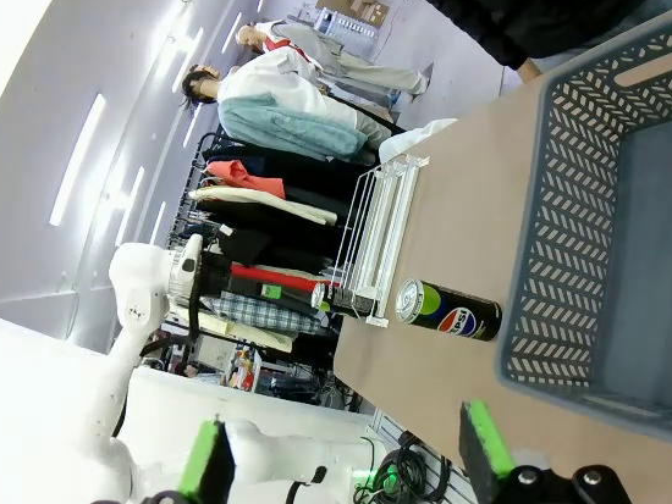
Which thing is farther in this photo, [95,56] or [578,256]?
[95,56]

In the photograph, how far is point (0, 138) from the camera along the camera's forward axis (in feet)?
6.83

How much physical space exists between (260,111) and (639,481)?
5.584 feet

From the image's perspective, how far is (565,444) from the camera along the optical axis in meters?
0.38

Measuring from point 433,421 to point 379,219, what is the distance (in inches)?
22.47

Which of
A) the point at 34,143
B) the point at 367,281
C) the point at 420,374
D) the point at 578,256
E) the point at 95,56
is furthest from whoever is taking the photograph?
the point at 95,56

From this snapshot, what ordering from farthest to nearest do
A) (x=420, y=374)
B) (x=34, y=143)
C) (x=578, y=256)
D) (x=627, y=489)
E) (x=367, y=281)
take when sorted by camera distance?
(x=34, y=143)
(x=367, y=281)
(x=420, y=374)
(x=578, y=256)
(x=627, y=489)

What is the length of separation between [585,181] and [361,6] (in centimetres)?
493.3

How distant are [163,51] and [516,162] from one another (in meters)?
4.09

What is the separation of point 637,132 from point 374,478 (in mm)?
836

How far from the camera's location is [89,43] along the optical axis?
8.741 ft

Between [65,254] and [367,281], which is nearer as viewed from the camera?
[367,281]

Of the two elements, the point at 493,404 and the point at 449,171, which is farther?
the point at 449,171

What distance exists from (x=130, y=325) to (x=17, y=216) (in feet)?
8.16

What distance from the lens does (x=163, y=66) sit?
12.382 feet

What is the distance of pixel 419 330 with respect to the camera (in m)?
0.76

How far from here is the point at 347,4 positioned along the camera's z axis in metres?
4.50

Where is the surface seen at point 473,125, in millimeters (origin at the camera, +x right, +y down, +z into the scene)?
(254, -239, 775)

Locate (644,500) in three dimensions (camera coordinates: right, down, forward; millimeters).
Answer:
(262, 211, 267)

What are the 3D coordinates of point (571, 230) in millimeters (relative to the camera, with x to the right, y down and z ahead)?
(223, -23, 380)

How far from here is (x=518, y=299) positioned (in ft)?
1.14

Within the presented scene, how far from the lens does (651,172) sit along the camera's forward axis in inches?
14.50

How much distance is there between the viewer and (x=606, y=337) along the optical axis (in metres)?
0.38
